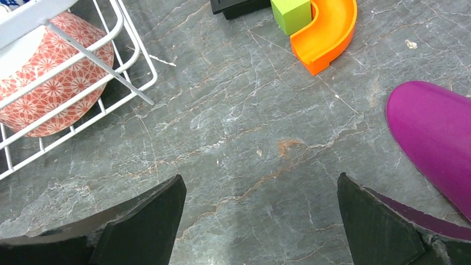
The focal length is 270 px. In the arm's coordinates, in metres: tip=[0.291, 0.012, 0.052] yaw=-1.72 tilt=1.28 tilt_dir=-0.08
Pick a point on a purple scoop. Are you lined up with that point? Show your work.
Purple scoop: pixel (461, 156)
Going straight down, the gripper lands at: (273, 197)
Offset right in the image ≈ 0.110 m
Offset up in the image ≈ 0.013 m
Image right, in the arm's axes = (cos(yaw), sin(yaw)) = (cos(-1.72), sin(-1.72)) = (-0.149, -0.989)
Image up, in the arm's axes = (-sin(yaw), cos(yaw)) = (0.989, -0.149)
Move = offset right * image right + offset up * image up = 0.110 * (-0.149, -0.989) + 0.013 * (0.989, -0.149) = (-0.004, -0.111) m
New position = tip + move = (0.291, 0.012) + (-0.004, -0.111) = (0.287, -0.099) m
Distance to move = sqrt((-0.004)^2 + (-0.111)^2) = 0.111 m
Lined up (within 0.02 m)? 0.111 >= 0.02, so no
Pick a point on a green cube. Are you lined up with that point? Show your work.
Green cube: pixel (292, 14)
Going straight down, the gripper lands at: (273, 197)
Offset right in the image ≈ 0.021 m
Offset up in the image ≈ 0.143 m
Image right, in the arm's axes = (cos(yaw), sin(yaw)) = (cos(-1.72), sin(-1.72)) = (-0.149, -0.989)
Image up, in the arm's axes = (-sin(yaw), cos(yaw)) = (0.989, -0.149)
Move = offset right * image right + offset up * image up = 0.021 * (-0.149, -0.989) + 0.143 * (0.989, -0.149) = (0.138, -0.042) m
New position = tip + move = (0.291, 0.012) + (0.138, -0.042) = (0.429, -0.030) m
Distance to move = sqrt(0.138^2 + (-0.042)^2) = 0.144 m
Lined up (within 0.02 m)? 0.144 >= 0.02, so no
